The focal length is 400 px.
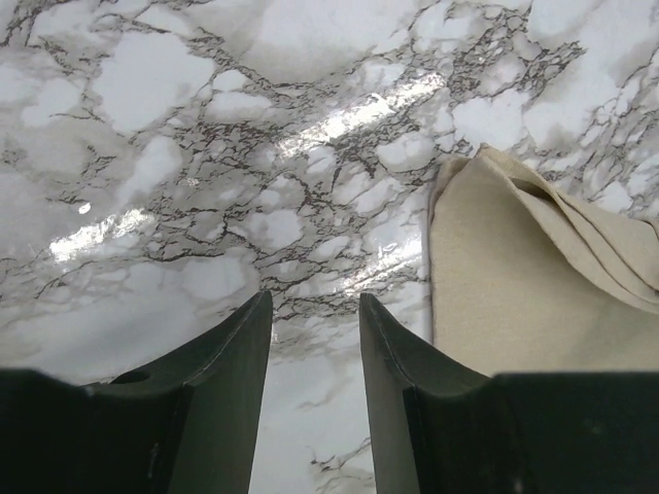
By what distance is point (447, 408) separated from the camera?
1.69 inches

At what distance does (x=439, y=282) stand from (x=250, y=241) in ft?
0.406

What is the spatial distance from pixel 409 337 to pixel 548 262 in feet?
0.739

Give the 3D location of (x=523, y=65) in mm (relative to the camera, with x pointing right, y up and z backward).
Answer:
(130, 127, -271)

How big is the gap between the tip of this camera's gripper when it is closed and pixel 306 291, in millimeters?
86

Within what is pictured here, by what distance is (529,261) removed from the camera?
277 mm

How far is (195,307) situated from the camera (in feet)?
0.701

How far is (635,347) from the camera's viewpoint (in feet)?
1.089

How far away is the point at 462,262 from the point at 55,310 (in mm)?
232

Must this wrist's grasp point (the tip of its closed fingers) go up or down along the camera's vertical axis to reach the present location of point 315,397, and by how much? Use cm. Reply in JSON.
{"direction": "down", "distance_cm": 7.0}

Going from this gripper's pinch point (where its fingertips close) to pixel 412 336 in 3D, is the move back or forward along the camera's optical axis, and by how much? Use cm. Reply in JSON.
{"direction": "back", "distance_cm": 4.8}

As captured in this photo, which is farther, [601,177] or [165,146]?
[601,177]

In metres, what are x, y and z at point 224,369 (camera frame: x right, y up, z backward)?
(-0.022, -0.025, -0.084)

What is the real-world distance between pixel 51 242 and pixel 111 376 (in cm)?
7.2

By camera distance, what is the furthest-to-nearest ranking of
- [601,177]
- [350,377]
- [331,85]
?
[601,177], [350,377], [331,85]

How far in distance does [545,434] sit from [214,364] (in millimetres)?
67

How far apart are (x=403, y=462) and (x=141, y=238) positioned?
0.179 metres

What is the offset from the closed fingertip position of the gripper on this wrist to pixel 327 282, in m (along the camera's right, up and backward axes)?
(0.004, 0.001, -0.089)

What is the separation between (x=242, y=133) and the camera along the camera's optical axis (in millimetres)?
213

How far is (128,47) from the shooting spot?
190 mm

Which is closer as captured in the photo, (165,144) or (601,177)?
(165,144)

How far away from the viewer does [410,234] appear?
254 mm

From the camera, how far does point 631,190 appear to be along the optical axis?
1.050 ft

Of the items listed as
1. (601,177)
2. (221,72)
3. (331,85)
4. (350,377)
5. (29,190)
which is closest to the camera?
(29,190)

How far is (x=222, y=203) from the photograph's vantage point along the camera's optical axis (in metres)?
0.213

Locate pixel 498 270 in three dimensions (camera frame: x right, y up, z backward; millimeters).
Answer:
(113, -12, -273)
